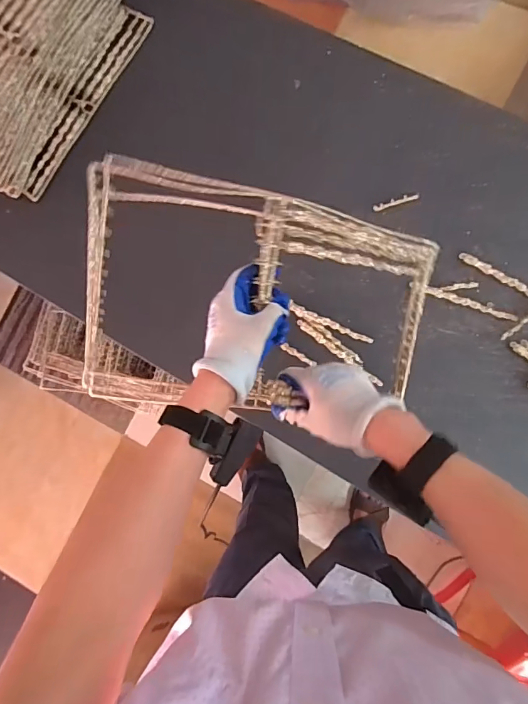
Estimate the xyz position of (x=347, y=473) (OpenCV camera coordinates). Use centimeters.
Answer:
(11.3, 16.4, 58.0)

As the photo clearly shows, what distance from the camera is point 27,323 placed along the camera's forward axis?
4.841 ft

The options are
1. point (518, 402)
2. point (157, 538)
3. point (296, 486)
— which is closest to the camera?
point (157, 538)

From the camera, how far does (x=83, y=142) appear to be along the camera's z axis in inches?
29.64

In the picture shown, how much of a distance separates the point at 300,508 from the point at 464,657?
107.3cm

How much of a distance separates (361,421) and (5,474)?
149.7 centimetres

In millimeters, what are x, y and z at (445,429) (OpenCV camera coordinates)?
(269, 116, 645)

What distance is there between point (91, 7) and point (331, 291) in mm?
566

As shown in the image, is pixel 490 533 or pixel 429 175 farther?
pixel 429 175

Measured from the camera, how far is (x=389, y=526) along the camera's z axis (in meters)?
1.262

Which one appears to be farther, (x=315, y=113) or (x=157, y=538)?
(x=315, y=113)

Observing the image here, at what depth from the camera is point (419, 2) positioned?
1375 mm

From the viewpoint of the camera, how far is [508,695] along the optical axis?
25.3cm

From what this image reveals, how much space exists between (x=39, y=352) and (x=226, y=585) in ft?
2.884

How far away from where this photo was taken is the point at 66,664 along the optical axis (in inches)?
10.44

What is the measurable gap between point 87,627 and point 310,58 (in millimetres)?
809

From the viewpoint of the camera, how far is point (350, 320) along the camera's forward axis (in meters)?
0.672

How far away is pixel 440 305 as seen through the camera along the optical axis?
0.665 metres

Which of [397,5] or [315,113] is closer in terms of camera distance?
[315,113]

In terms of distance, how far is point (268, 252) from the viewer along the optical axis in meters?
0.467

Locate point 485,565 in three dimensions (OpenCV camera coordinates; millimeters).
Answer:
(184, 177, 354)

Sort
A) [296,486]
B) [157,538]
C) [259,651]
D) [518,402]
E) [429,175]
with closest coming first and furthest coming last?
1. [259,651]
2. [157,538]
3. [518,402]
4. [429,175]
5. [296,486]

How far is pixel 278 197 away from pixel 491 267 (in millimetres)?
378
